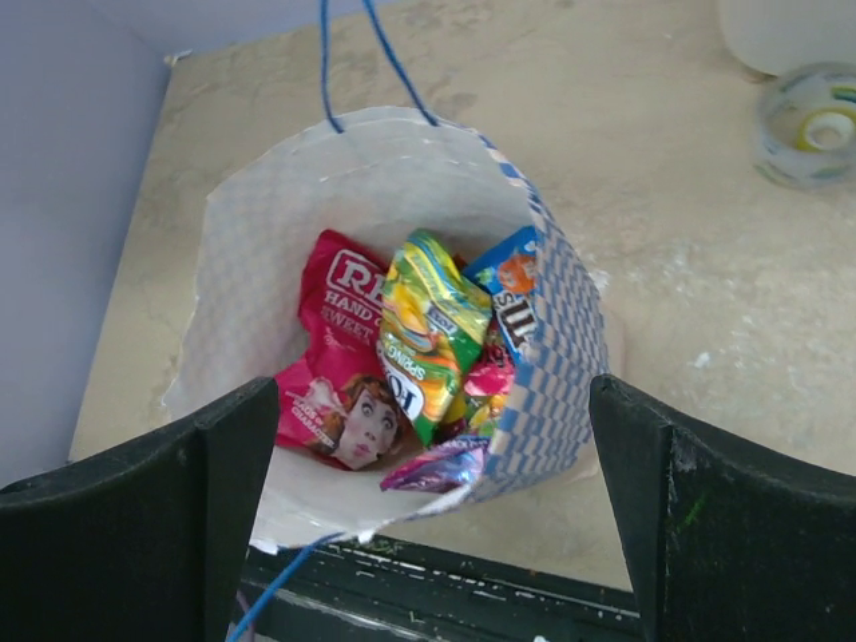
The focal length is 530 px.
> On which side of the blue packet seen at (503, 270), right or left as the camera sees it, should a brace go so it doesn't tip when the gripper pushes it sideways?
A: left
B: right
B: right
> Would sliding the blue packet seen at (503, 270) rightward in the image start closing the horizontal gap to the pink packet seen at (340, 411)?
A: no
B: yes
A: no
> If the gripper was sweeping rightward in the camera view to line up with the pink packet seen at (340, 411) and stopped now, which describes its error, stopped short or overshot?
A: overshot
B: stopped short
A: overshot
